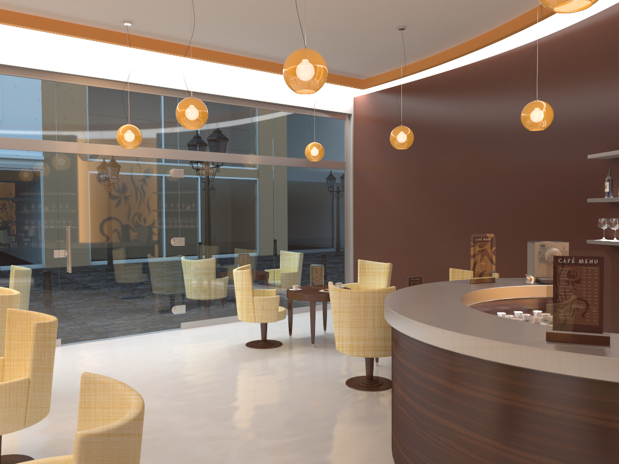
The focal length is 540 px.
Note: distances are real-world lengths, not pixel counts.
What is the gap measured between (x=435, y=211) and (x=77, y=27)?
17.9 ft

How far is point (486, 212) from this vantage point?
7.33m

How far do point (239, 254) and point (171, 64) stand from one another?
118 inches

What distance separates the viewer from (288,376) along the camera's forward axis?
18.4ft

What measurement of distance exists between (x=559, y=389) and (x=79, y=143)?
21.3 ft

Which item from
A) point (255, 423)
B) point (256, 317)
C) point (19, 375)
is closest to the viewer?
point (19, 375)

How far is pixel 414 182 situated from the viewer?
28.0 feet

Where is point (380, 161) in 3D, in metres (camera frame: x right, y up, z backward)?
(1.21, 1.21, -9.16)

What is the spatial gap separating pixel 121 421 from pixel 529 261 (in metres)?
3.89

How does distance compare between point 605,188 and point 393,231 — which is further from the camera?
point 393,231

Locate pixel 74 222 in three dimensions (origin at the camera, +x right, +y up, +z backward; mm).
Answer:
(-3064, 130, -6994)

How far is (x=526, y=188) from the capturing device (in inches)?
264

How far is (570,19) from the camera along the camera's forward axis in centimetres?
607

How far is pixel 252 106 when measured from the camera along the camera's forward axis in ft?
28.0

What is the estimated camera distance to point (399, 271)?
29.0 feet

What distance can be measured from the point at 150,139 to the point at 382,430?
5.26 meters

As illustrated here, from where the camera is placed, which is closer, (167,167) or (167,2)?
(167,2)

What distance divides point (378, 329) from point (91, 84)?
5.00 m

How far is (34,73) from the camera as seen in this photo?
21.9 feet

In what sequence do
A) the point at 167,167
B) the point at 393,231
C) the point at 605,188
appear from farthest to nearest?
the point at 393,231 → the point at 167,167 → the point at 605,188

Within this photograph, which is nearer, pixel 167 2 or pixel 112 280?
pixel 167 2

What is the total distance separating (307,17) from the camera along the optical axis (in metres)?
6.30

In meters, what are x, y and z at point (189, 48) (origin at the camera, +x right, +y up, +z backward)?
(-1.64, 2.51, -7.33)
